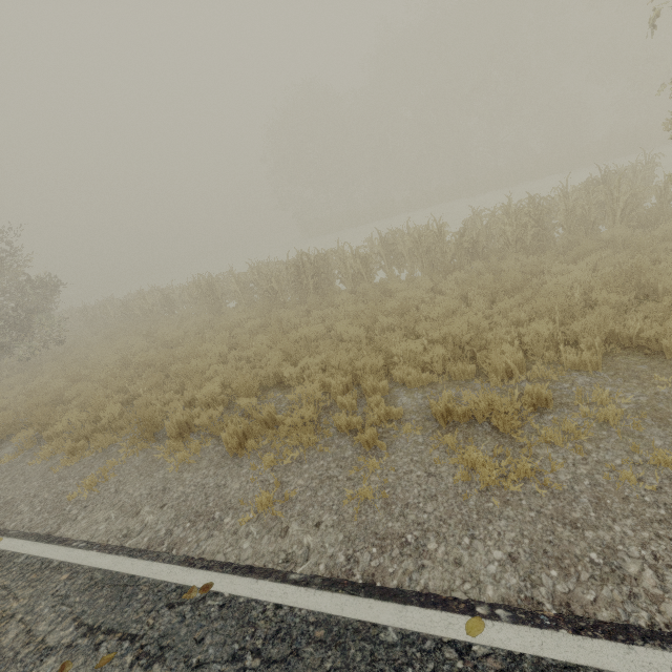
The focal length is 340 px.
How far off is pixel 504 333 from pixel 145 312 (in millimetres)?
18130

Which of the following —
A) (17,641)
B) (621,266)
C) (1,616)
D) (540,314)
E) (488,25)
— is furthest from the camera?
(488,25)

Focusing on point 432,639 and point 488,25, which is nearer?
point 432,639

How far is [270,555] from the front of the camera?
3.55 m

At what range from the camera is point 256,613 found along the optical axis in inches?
116

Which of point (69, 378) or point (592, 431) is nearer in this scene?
point (592, 431)

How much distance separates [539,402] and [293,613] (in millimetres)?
3701

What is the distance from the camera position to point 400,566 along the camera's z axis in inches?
121

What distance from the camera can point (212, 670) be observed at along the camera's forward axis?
103 inches

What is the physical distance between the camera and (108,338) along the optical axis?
16.7m

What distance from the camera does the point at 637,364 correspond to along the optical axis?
4664 mm

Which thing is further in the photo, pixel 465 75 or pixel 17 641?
pixel 465 75

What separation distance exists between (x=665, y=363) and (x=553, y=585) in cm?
367

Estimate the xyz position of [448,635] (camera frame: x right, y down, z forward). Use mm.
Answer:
(813, 2159, 2420)

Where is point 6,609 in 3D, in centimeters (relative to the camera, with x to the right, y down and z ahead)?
(-365, 304, 373)

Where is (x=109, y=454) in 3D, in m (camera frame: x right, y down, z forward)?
(-4.48, 2.34, 6.66)

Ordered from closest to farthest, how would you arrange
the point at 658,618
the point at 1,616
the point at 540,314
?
the point at 658,618 → the point at 1,616 → the point at 540,314

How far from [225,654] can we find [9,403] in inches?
540

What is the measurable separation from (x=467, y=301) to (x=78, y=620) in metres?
8.83

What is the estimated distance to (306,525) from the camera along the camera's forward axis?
3.80 m

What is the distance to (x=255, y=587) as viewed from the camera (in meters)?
3.17
